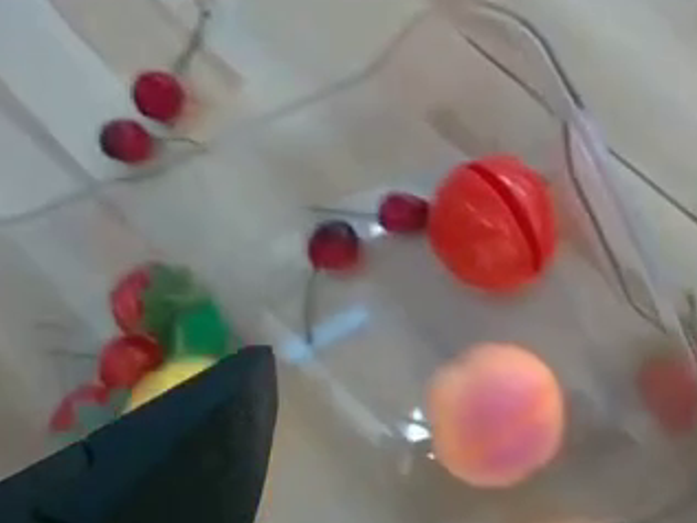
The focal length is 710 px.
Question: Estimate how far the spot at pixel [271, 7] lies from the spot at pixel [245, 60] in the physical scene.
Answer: 3.1 cm

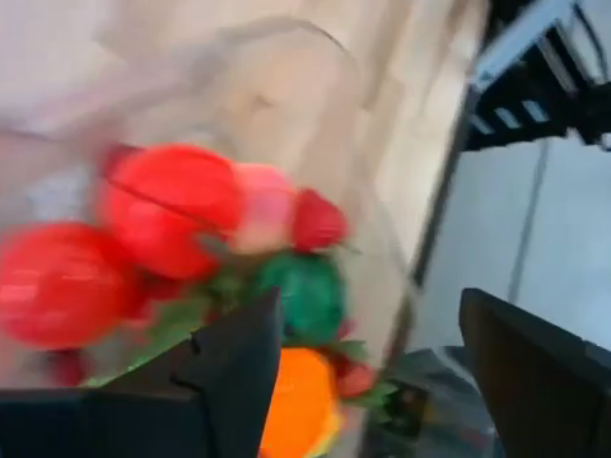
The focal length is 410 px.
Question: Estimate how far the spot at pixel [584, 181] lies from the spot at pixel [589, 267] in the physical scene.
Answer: 55.3 cm

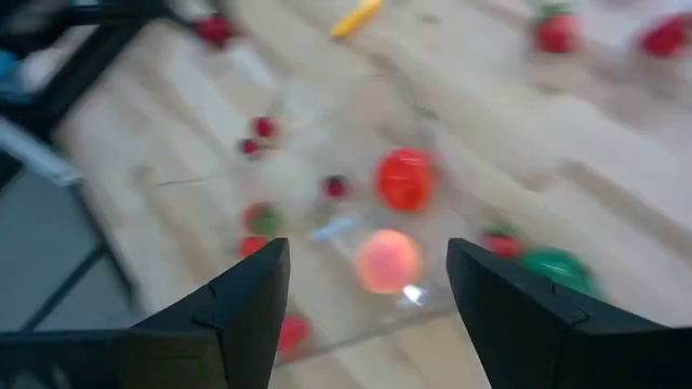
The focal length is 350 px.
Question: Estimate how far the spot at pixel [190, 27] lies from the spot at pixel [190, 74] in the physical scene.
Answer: 32.0 cm

